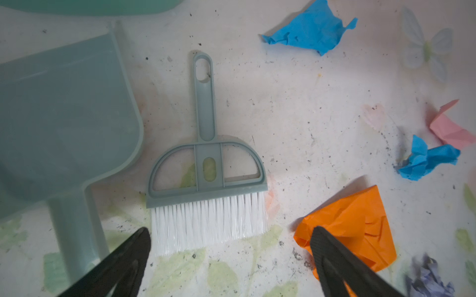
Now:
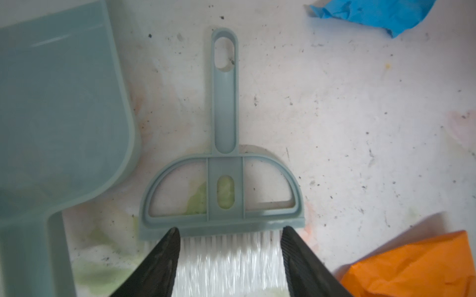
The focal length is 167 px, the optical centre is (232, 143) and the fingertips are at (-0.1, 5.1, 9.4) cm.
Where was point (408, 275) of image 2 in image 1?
[341, 219]
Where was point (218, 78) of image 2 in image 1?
[199, 88]
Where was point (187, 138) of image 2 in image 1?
[179, 132]
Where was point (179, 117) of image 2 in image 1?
[172, 116]
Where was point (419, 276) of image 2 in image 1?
[348, 219]
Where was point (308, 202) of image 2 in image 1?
[270, 174]
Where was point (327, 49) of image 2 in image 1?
[276, 64]
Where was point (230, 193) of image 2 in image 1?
[213, 170]
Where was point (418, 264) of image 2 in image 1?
[347, 211]
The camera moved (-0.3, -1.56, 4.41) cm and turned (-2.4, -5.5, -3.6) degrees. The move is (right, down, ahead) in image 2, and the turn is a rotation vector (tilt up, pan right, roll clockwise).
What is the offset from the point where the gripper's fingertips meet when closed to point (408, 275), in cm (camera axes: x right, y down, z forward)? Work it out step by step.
Match in image 1: (341, 219)
Lens distortion: small
Without the rotation = (341, 219) rotated by (2.4, 5.5, 3.6) degrees = (358, 223)
Disparity in y = 223 - 275 = -52 px
Pixels from centre = 223 - 143 = 80 px
Depth = (focal length * move down - pixels from centre * move ahead) / disparity = (167 * (-1.56) - 80 * 4.41) / (-52) = (-260.52 - 352.8) / (-52) = -613.32 / (-52) = 11.8 cm
Right of the camera: about 12.4 cm
Down from the camera: about 8.7 cm
From the fingertips = (right, down, depth) - fingertips = (12.4, 8.7, 11.8) - (-0.1, 5.1, 9.4) = (12.5, 3.6, 2.4) cm
Between the fingers? no
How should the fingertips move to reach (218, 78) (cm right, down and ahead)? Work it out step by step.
Match in image 1: (199, 88)
Lens distortion: small
Without the rotation = (199, 88) rotated by (2.4, 5.5, 3.6) degrees = (219, 79)
Disparity in x = 219 - 218 = 1 px, too small to triangulate
Depth: about 11.8 cm
Right of the camera: about -1.0 cm
Down from the camera: about -4.3 cm
From the fingertips = (right, down, depth) - fingertips = (-1.0, -4.3, 11.8) - (-0.1, 5.1, 9.4) = (-0.9, -9.4, 2.4) cm
Between the fingers? no
